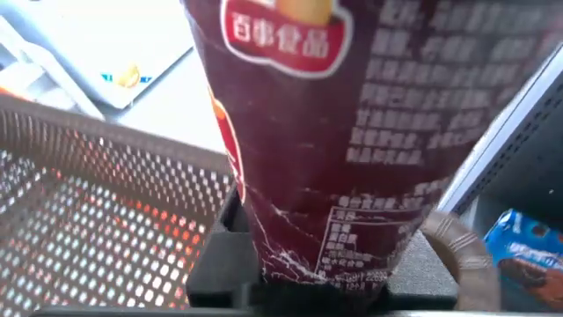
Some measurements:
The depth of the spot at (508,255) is 16.8 inches.
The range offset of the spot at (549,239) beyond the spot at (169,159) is 6.3 inches.
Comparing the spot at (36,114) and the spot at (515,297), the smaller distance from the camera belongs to the spot at (36,114).
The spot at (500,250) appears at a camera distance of 17.0 inches.
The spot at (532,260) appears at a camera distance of 15.9 inches.
